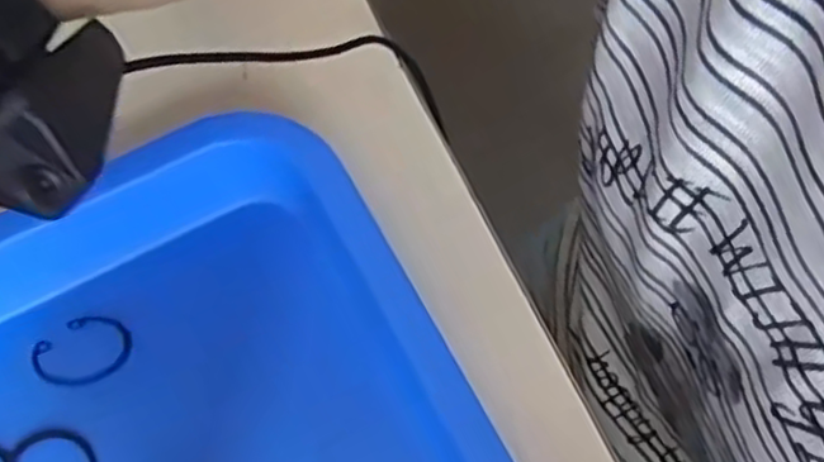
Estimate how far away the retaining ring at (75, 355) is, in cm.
32.3
